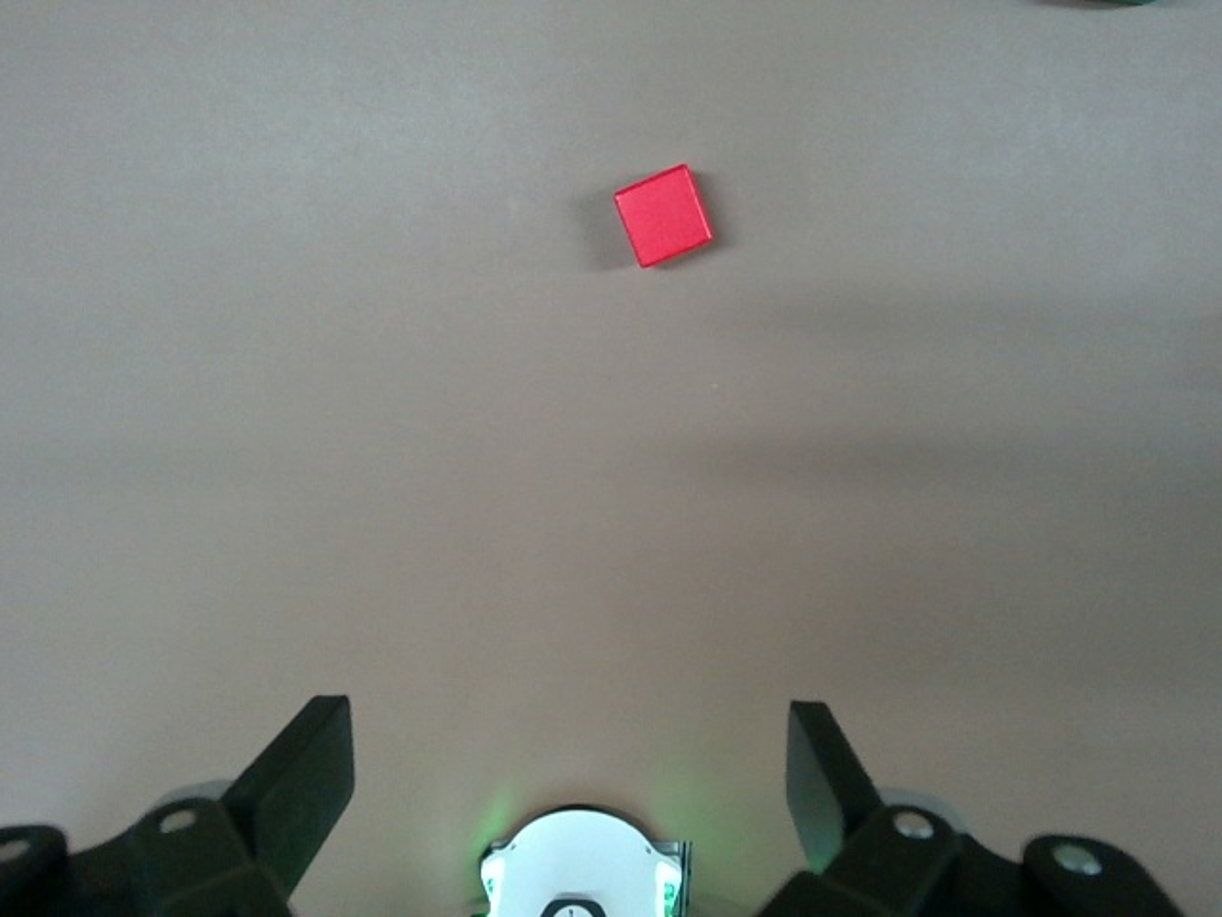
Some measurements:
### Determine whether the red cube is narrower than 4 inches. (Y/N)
Y.

